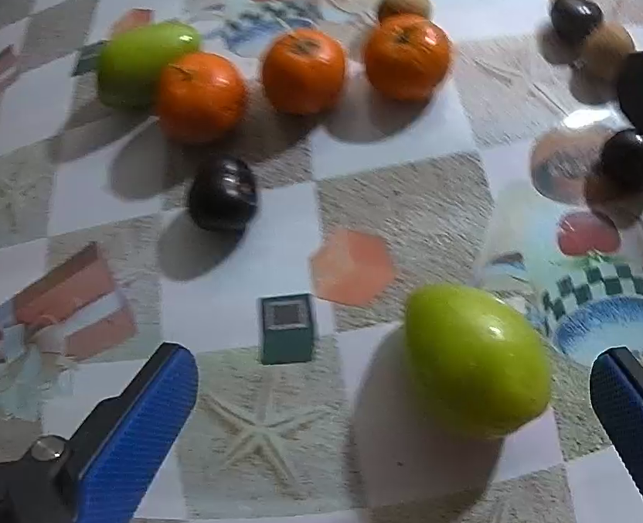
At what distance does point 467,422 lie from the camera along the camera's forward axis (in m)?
0.122

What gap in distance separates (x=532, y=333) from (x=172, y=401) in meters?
0.097

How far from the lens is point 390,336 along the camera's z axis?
16.1 cm

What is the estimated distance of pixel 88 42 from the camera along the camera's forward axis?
0.246 metres

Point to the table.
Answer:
(305, 446)

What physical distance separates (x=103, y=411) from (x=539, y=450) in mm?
131

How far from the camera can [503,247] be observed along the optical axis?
0.164 m

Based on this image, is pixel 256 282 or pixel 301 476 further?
pixel 256 282

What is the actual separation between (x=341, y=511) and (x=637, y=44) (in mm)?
250

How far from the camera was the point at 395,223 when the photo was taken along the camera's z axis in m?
0.175

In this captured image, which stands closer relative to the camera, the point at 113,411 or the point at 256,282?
the point at 113,411

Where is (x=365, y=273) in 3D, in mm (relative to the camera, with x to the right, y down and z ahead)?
(16, 4, 170)

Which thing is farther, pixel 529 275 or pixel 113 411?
pixel 529 275

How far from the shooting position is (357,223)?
7.01 inches

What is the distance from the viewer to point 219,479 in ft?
0.510

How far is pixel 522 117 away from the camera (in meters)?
0.180

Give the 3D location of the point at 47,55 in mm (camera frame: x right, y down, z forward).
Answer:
(-185, -125, 252)

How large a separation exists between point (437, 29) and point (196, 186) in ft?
0.376
